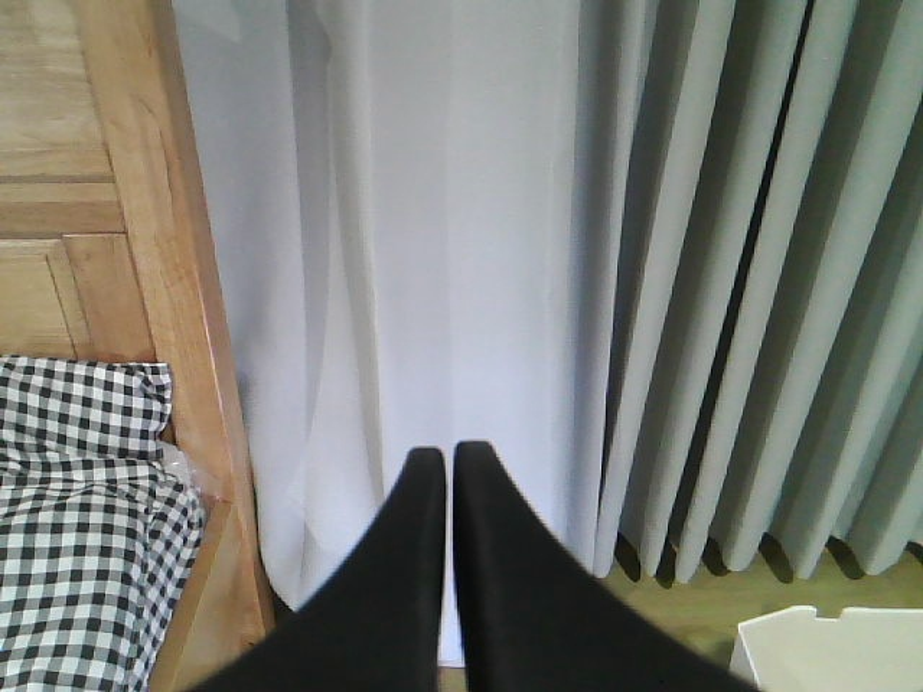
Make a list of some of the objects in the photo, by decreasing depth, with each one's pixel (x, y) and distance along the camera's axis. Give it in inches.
white sheer curtain: [664, 257]; 37.3 in
wooden bed frame: [107, 253]; 28.3 in
black checkered bedding: [98, 542]; 24.8 in

